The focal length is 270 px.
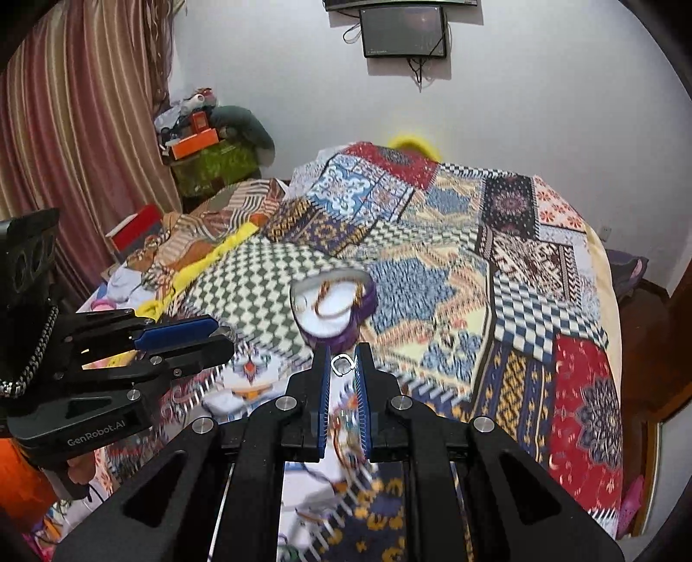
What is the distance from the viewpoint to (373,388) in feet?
0.288

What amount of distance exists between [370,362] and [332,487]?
120mm

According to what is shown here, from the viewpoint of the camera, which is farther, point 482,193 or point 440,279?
point 482,193

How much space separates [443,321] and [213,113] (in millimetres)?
1648

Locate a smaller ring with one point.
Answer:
[343, 363]

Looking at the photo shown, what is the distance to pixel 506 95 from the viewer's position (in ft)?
2.649

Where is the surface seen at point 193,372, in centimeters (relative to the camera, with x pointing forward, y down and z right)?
(12.4, 4.6, -7.7)

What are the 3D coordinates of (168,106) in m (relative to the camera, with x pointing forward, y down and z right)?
(1.403, -1.384, -1.305)

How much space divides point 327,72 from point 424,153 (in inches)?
27.60

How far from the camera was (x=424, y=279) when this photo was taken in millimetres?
330

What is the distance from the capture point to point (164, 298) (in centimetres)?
63.6

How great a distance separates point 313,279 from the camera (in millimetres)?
326

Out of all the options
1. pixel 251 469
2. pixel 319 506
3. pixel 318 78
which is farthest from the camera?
pixel 318 78

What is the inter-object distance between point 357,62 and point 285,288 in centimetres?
132.7

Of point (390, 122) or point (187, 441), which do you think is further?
point (390, 122)

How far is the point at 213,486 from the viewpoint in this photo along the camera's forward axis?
0.169ft

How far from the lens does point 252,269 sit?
0.391 metres

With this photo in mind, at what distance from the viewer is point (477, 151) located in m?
1.086
